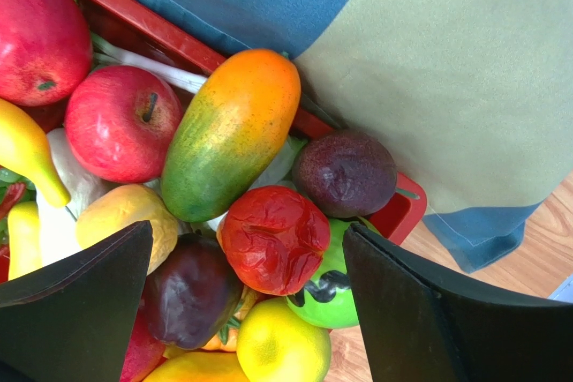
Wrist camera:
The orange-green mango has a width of 55 millimeters.
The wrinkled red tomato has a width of 58 millimeters.
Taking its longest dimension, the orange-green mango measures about 111 millimeters.
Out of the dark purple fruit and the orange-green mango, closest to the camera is the orange-green mango.
